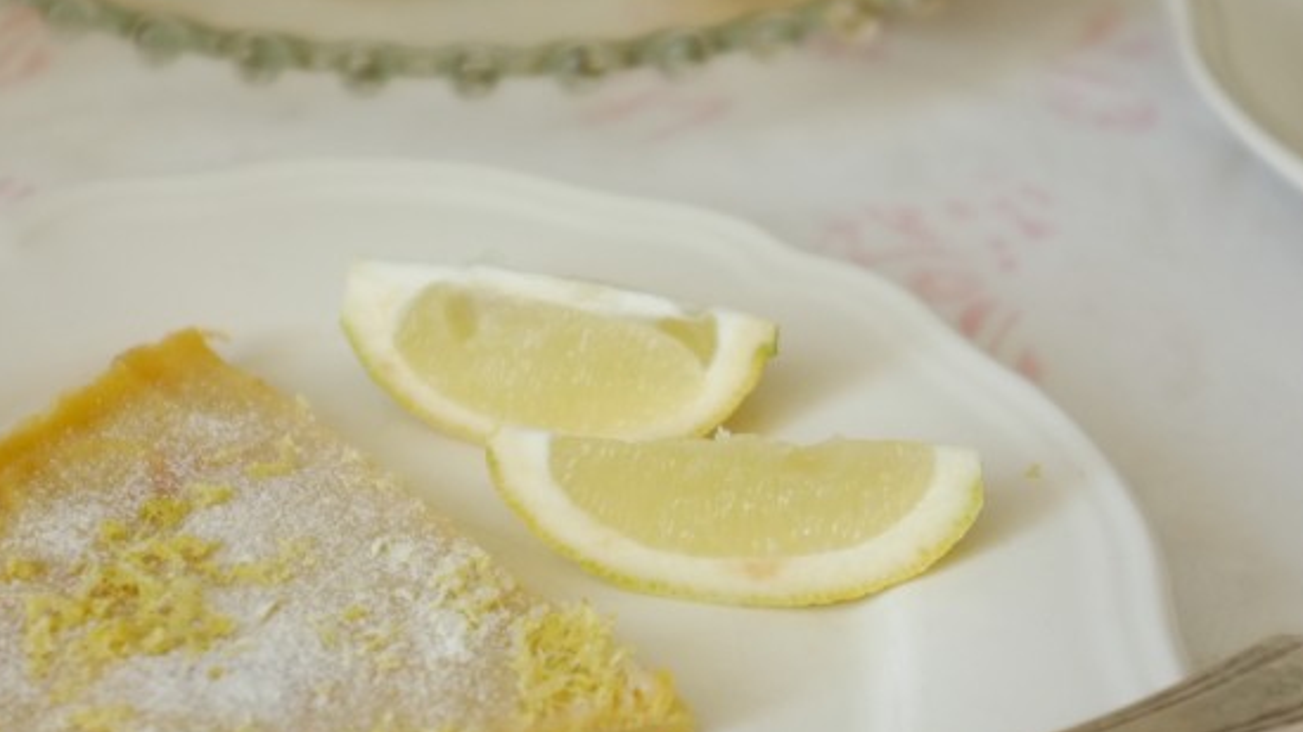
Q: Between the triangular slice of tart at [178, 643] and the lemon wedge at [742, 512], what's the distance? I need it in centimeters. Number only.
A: 7.4
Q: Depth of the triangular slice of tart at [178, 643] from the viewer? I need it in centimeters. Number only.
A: 39.7
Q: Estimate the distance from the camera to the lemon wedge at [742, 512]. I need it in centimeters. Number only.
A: 42.0
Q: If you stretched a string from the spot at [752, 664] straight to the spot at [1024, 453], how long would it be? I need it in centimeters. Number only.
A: 4.9
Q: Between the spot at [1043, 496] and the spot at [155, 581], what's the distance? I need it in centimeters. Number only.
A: 11.2
